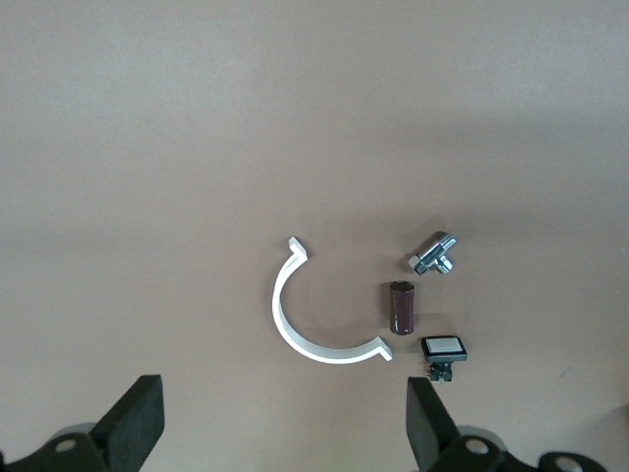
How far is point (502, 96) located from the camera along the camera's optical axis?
448 mm

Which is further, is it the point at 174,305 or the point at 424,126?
the point at 174,305

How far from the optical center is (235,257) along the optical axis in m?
0.508

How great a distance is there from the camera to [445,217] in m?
0.490

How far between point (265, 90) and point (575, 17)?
32.5 cm

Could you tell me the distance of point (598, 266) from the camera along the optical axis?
1.670 feet

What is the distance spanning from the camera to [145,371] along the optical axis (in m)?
0.561

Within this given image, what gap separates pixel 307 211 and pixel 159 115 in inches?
7.70

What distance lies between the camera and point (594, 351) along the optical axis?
0.546 metres

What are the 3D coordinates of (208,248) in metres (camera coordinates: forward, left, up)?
(0.504, 0.129, -0.015)

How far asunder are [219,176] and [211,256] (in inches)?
3.94

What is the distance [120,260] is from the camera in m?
0.510

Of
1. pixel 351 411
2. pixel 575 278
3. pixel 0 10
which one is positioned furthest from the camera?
pixel 351 411

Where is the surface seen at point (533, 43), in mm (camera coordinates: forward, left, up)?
(431, -227, 200)

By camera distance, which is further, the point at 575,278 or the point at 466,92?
the point at 575,278

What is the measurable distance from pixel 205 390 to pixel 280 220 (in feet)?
0.885

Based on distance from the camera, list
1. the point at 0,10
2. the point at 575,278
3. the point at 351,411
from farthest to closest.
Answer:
the point at 351,411 > the point at 575,278 > the point at 0,10

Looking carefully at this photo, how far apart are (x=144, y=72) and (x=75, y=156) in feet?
0.421

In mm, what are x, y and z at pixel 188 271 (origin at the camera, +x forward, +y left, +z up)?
(514, 157, -45)

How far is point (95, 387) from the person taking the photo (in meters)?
0.570

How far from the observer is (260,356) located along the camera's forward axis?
552 millimetres

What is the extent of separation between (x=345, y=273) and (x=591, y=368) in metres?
0.363
